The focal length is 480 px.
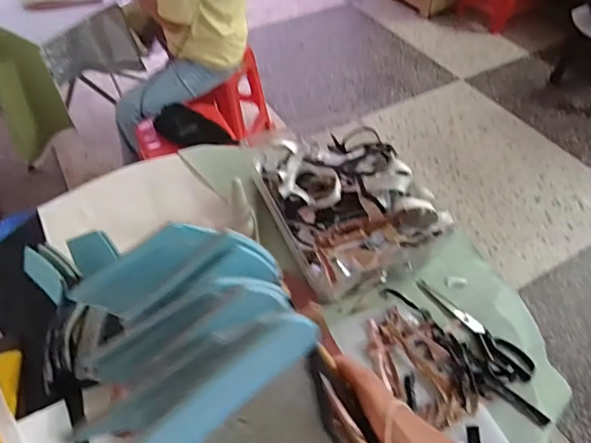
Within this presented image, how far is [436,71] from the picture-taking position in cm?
238.8

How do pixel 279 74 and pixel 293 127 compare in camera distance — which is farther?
pixel 279 74

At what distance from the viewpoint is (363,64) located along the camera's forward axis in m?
2.492

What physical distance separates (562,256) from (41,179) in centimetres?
199.2

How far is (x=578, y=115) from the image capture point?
2.201 meters

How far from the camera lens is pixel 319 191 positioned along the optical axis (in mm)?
887

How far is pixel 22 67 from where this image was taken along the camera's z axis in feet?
5.092

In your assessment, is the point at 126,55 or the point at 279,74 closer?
the point at 126,55

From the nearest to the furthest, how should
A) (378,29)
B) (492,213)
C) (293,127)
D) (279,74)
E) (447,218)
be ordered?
(447,218)
(492,213)
(293,127)
(279,74)
(378,29)

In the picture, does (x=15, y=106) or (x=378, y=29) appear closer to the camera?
(x=15, y=106)

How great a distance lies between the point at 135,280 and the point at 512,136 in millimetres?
2109

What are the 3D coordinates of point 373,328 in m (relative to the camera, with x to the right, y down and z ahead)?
(0.125, 0.168, 0.771)

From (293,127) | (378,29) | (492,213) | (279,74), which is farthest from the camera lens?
(378,29)

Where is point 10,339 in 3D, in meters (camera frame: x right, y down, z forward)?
(-0.452, 0.186, 0.788)

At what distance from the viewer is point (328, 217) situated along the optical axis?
0.861 meters

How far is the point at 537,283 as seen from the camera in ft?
5.358

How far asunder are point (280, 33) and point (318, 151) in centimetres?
189.7

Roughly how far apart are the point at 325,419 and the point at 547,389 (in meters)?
0.614

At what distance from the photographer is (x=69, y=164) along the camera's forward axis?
77.30 inches

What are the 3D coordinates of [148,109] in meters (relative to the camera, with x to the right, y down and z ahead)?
(-0.472, -0.362, 1.539)

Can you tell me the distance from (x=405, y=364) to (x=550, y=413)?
0.213 m

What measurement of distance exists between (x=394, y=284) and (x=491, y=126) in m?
1.539

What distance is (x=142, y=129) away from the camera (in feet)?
5.097
